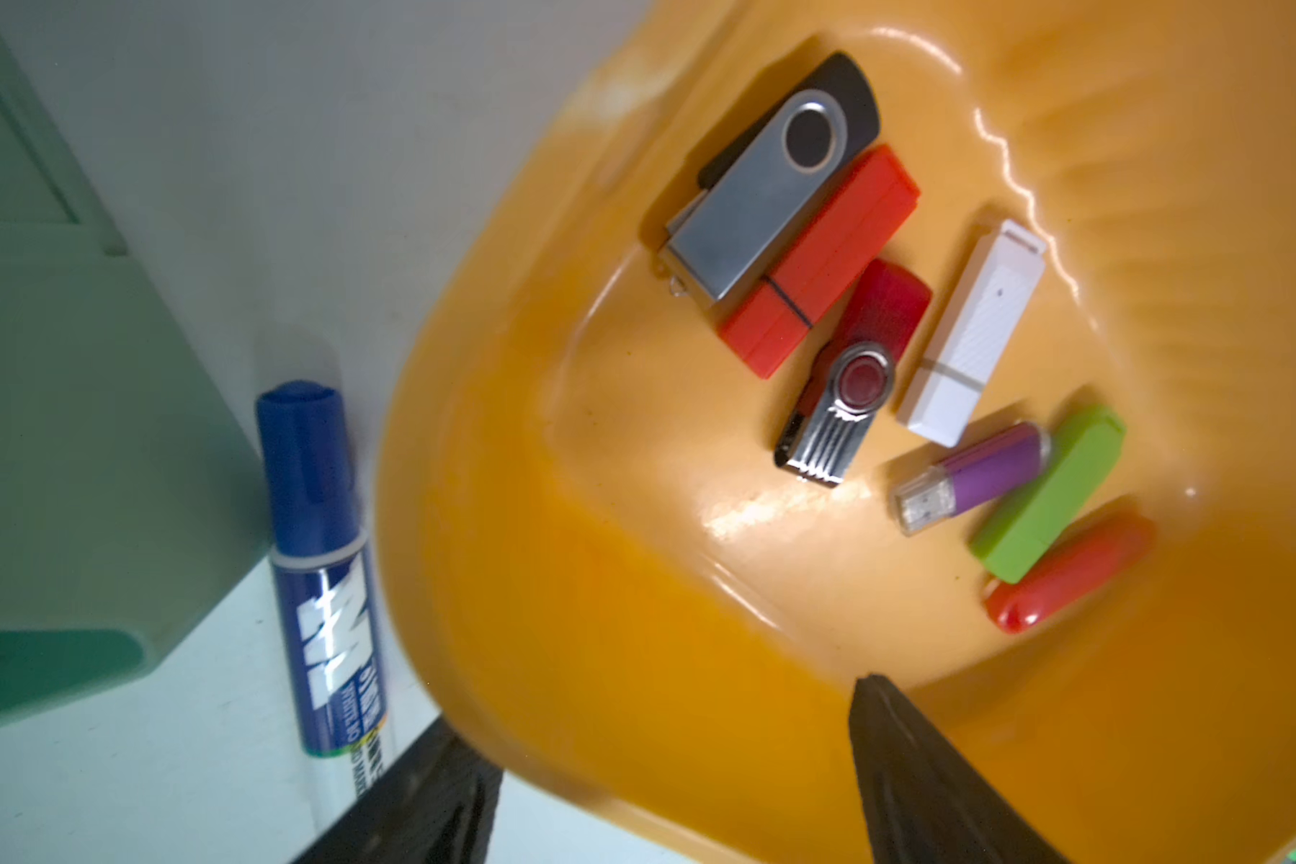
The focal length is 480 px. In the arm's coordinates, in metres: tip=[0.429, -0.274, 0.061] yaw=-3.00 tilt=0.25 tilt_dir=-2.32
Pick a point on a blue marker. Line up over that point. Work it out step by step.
Blue marker: pixel (319, 555)
Where the gripper would land: (661, 590)
Offset right in the picture: about -0.075 m
Offset up in the picture: about 0.020 m
Picture right, in the arm's axes = (cos(yaw), sin(yaw)) = (cos(-3.00), sin(-3.00)) = (-0.990, -0.141)
Picture up, in the arm's axes = (-sin(yaw), cos(yaw)) = (0.141, -0.990)
Move = offset right * picture right + offset up * picture up = -0.075 * (-0.990, -0.141) + 0.020 * (0.141, -0.990) = (0.077, -0.009) m
Goal = tip + move = (0.429, -0.274) + (0.077, -0.009) = (0.506, -0.283) m
Distance to move = sqrt(0.077^2 + (-0.009)^2) = 0.078 m
Lined up to begin with (within 0.02 m)? 0.078 >= 0.02, so no
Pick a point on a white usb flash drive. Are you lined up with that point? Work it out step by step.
White usb flash drive: pixel (1006, 264)
Where the gripper would land: (661, 590)
Offset right in the picture: about 0.082 m
Offset up in the picture: about 0.075 m
Picture right, in the arm's axes = (cos(yaw), sin(yaw)) = (cos(-3.00), sin(-3.00)) = (-0.990, -0.141)
Picture up, in the arm's axes = (-sin(yaw), cos(yaw)) = (0.141, -0.990)
Move = offset right * picture right + offset up * picture up = 0.082 * (-0.990, -0.141) + 0.075 * (0.141, -0.990) = (-0.071, -0.086) m
Goal = tip + move = (0.429, -0.274) + (-0.071, -0.086) = (0.358, -0.360) m
Distance to move = sqrt((-0.071)^2 + (-0.086)^2) = 0.112 m
Lined up (within 0.02 m)? 0.112 >= 0.02, so no
